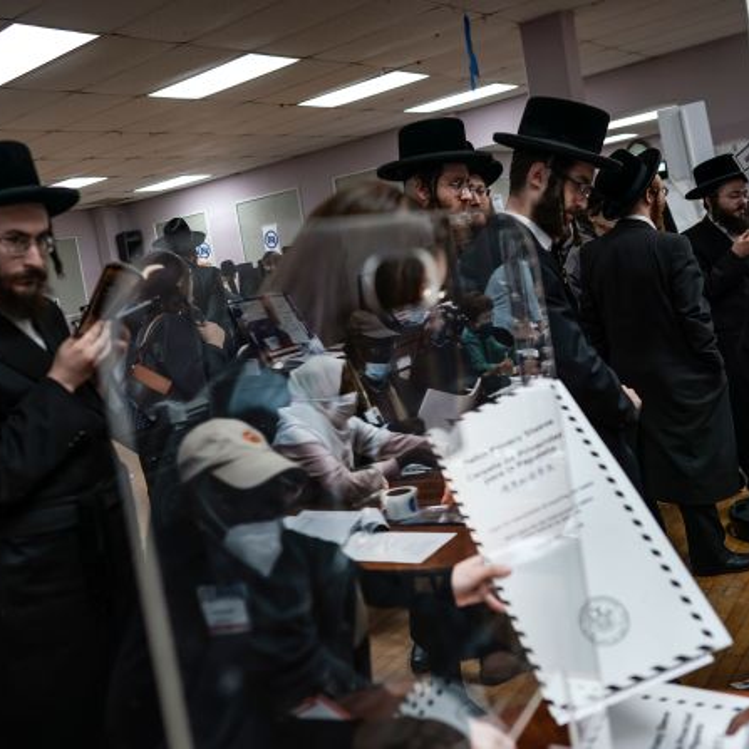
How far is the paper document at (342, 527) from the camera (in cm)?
69.4
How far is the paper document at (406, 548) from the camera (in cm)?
82.5
